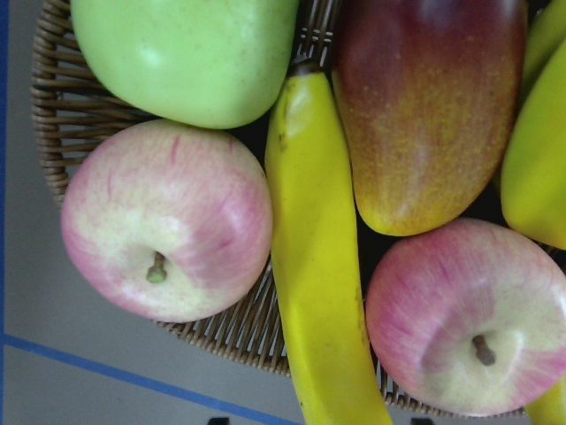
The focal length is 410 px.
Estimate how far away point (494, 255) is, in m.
0.149
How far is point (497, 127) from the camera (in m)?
0.138
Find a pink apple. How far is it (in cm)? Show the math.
Location: (172, 194)
Edge pixels: (63, 200), (270, 241)
Span in the image = sqrt((270 - 63)**2 + (241 - 200)**2) = 211 px
Physical span ~ 7.7 cm
Distance = focal length * physical span / span in the image = 410 * 7.7 / 211 = 15.0 cm
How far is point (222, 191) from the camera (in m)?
0.143
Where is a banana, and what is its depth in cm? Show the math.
Location: (315, 265)
Edge pixels: (272, 256), (356, 242)
Span in the image = sqrt((356 - 272)**2 + (256 - 242)**2) = 85 px
Physical span ~ 3.6 cm
Distance = focal length * physical span / span in the image = 410 * 3.6 / 85 = 17.4 cm
